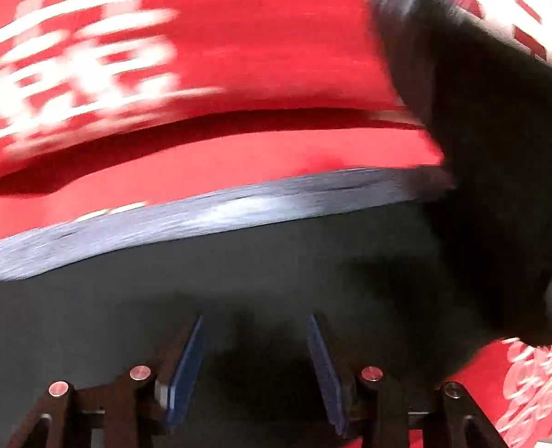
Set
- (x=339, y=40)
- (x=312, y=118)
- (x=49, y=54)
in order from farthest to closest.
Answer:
1. (x=312, y=118)
2. (x=339, y=40)
3. (x=49, y=54)

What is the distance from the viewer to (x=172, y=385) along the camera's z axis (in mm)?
66

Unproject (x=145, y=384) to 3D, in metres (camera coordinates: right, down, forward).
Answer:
(-0.037, 0.045, 0.065)

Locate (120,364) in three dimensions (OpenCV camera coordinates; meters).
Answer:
(-0.092, 0.082, 0.135)

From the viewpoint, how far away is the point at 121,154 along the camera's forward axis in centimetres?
20.5

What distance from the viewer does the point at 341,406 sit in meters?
0.063

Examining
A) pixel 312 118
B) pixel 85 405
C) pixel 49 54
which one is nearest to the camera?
pixel 85 405

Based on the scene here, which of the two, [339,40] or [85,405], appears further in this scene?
[339,40]

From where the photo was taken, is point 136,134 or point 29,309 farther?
point 136,134

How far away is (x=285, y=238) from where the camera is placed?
17.5 cm

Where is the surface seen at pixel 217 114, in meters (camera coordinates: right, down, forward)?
(-0.048, -0.095, 0.227)

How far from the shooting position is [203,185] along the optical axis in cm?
20.4

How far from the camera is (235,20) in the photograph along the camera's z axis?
0.466 feet

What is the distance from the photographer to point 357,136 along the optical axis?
0.246m

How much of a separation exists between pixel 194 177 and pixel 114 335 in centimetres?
12.5

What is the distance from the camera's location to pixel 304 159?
22.4cm

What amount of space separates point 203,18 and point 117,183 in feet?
0.454

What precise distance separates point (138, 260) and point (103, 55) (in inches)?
5.36

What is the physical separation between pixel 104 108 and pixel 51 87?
44 mm

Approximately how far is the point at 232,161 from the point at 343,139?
101 millimetres

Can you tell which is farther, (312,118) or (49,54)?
(312,118)

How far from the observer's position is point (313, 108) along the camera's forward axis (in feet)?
0.810

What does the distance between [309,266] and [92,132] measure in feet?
0.596
